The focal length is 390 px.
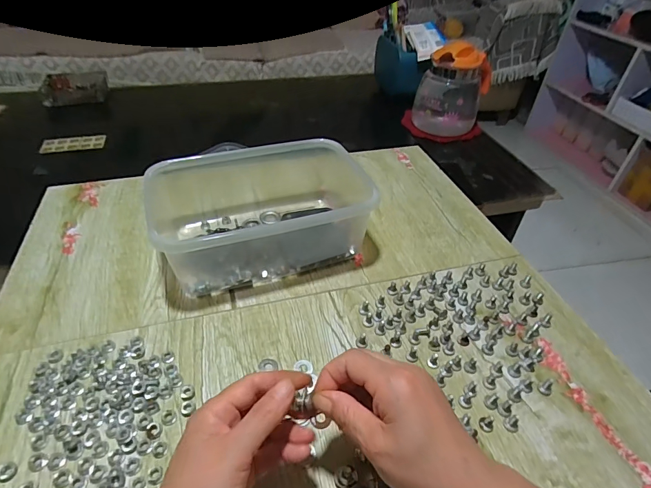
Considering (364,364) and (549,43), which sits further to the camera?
(549,43)

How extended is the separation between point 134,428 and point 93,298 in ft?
0.547

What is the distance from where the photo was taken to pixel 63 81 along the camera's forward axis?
1008mm

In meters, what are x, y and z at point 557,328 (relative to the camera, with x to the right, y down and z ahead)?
(0.245, 0.089, 0.409)

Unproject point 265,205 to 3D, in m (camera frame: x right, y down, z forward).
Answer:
(-0.085, -0.055, 0.548)

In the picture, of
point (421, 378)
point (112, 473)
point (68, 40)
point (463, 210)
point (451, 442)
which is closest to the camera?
point (451, 442)

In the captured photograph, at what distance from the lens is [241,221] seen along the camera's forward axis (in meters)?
0.510

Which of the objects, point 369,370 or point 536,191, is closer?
point 369,370

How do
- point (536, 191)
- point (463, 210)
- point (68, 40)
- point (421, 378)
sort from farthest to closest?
point (68, 40) > point (536, 191) > point (463, 210) > point (421, 378)

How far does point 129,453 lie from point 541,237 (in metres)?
1.653

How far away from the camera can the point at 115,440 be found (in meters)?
0.314

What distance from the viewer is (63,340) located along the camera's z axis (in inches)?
15.01

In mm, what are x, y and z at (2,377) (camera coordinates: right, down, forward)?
(-289, 119, 350)

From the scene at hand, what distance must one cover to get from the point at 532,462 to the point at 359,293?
0.217 metres

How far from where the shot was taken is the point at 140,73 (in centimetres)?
144.3

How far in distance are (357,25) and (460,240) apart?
1292 millimetres

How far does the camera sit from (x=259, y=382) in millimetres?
274

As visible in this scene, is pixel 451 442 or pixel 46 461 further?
pixel 46 461

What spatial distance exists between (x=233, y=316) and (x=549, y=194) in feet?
2.263

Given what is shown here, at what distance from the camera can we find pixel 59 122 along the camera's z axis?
3.299 ft

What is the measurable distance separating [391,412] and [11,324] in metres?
0.390

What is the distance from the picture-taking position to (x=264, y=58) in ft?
5.006

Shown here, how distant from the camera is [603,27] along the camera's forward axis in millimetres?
1514
